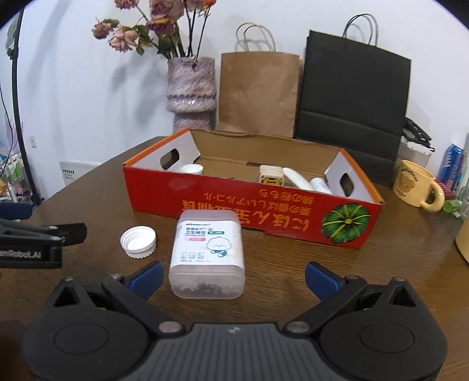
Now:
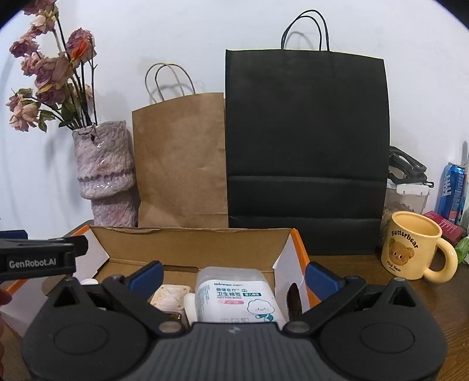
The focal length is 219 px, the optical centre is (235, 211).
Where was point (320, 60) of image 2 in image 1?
[369, 51]
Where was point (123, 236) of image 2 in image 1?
[219, 138]
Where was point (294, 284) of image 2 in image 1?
[345, 174]
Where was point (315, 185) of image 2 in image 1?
[355, 127]
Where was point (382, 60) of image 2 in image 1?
[410, 60]
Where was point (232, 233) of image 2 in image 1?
[303, 144]
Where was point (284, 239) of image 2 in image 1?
[335, 154]
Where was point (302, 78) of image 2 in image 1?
[356, 60]
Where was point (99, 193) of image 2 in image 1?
[191, 109]
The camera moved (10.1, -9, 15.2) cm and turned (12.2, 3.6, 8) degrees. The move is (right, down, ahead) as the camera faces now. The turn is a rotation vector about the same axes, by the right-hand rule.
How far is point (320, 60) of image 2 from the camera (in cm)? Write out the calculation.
Same point in image 1: (369, 51)
Lens distortion: too large to triangulate
Estimated depth ~ 24.6 cm
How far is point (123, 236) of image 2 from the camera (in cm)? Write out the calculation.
Same point in image 1: (219, 138)
Lens distortion: too large to triangulate
Estimated depth ~ 31.1 cm
